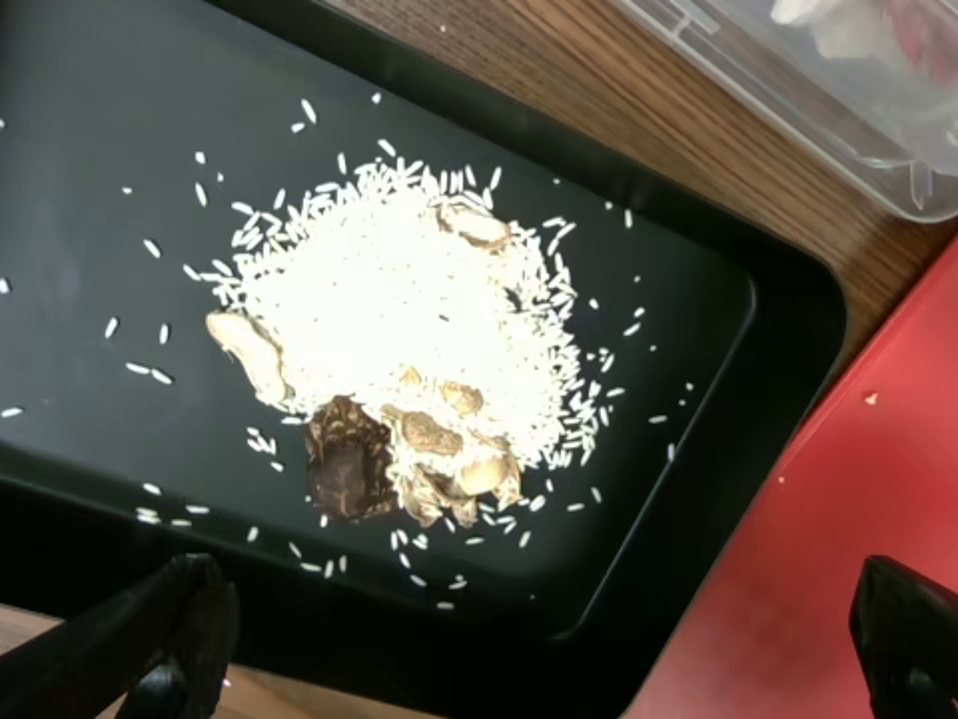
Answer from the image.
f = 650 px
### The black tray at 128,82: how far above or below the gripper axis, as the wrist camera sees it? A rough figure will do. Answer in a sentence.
The up/down offset of the black tray at 128,82 from the tool axis, in the gripper frame, is 63 mm up.

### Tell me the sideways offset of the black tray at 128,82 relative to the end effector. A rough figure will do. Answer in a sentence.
The left/right displacement of the black tray at 128,82 relative to the tool tip is 118 mm left.

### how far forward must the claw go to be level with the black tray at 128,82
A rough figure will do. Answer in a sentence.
The black tray at 128,82 lies ahead of the gripper tips, along the gripper axis, by 127 mm.

